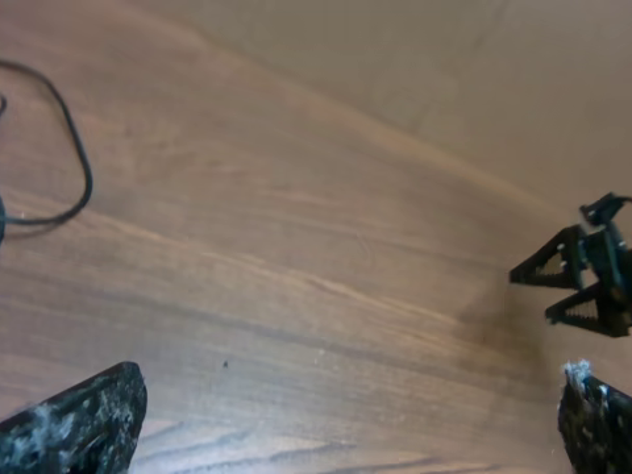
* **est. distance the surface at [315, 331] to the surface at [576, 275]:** 10 in
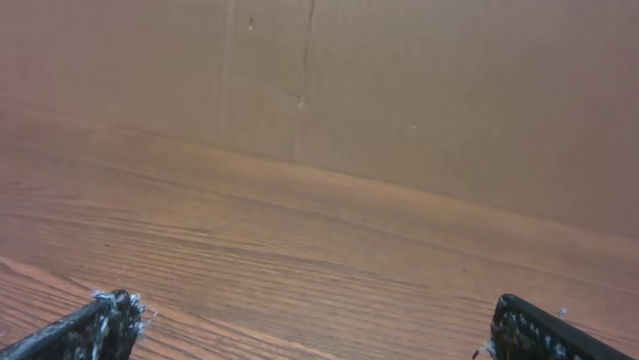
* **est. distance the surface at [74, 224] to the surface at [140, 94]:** 14 in
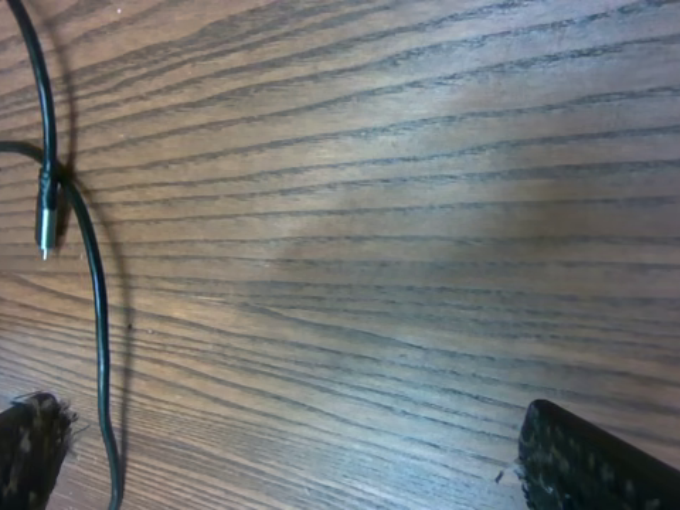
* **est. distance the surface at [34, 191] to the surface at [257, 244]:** 5 in
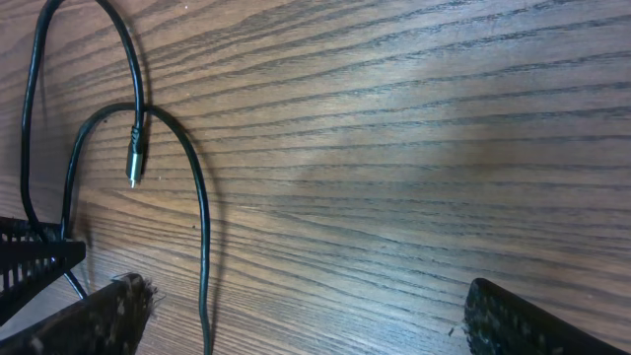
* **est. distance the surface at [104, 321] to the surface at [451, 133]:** 5 in
